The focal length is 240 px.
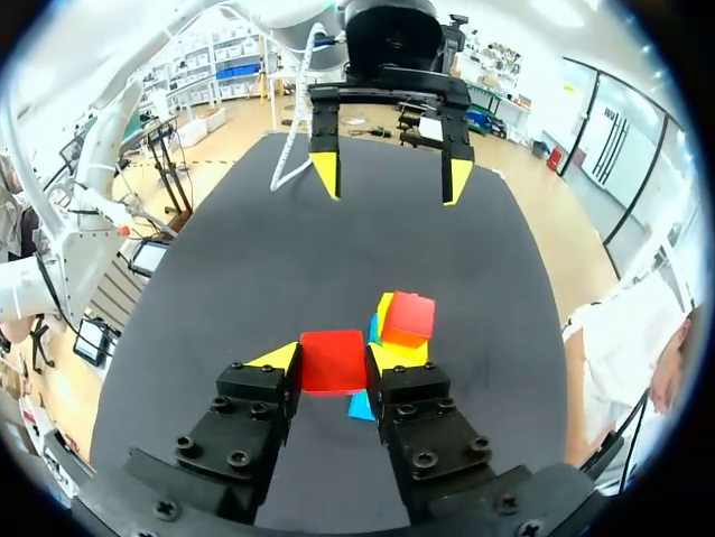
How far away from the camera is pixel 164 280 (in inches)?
10.46

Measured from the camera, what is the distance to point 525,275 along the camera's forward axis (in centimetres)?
34.6

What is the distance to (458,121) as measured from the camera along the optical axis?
0.153 metres

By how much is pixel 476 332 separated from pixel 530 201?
8.293 ft

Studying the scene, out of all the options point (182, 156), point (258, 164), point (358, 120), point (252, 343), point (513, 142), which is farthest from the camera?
point (513, 142)

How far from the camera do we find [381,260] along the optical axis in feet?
1.087

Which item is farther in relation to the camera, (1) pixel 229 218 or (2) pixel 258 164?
(2) pixel 258 164

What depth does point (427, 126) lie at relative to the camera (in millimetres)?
2019

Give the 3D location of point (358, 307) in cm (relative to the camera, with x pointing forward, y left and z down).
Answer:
(28.5, -0.1, 4.7)

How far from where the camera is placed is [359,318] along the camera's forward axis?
10.87 inches

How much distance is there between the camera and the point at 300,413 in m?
0.205

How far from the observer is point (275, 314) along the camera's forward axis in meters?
0.267

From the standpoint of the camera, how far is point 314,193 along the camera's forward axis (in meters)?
0.402

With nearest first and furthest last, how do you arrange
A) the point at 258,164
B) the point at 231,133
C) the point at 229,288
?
the point at 229,288, the point at 258,164, the point at 231,133

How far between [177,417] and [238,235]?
275 mm

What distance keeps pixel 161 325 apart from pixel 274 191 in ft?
0.975

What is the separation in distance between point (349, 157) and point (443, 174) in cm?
37.5

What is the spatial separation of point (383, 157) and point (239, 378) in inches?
21.17

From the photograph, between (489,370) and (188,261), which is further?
(188,261)

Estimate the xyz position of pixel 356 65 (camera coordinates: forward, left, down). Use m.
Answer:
(0.138, -0.003, -0.162)

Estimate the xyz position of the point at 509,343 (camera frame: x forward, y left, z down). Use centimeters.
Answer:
(27.0, -21.3, 10.6)

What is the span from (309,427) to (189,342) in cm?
17.3
